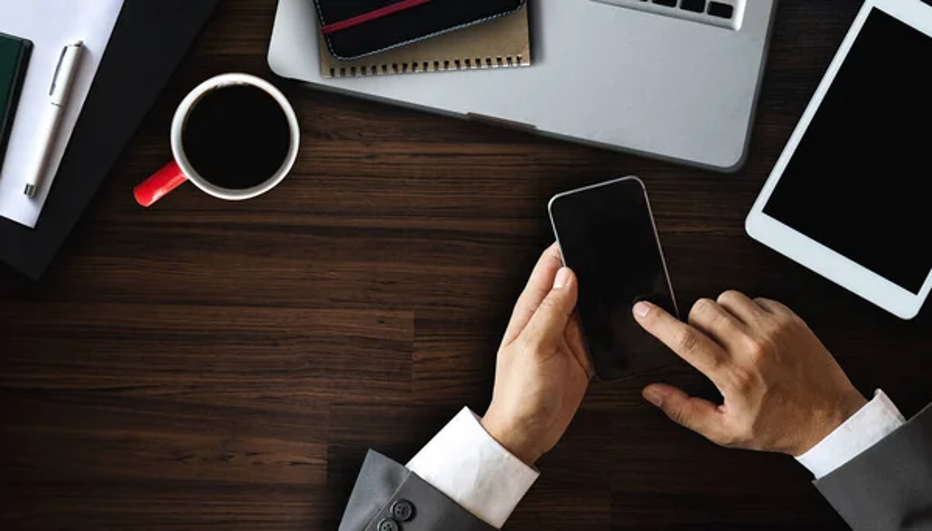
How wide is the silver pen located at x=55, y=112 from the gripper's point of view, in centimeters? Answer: ~1.0 centimeters
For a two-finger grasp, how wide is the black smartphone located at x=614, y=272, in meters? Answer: ~0.064 meters
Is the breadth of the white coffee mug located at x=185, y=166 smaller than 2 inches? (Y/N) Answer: N
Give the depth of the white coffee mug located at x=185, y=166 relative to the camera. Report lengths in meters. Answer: ~0.946 meters
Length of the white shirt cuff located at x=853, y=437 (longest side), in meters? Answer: ~0.079 meters
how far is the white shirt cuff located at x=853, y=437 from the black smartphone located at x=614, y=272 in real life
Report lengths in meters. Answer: ~0.212 meters
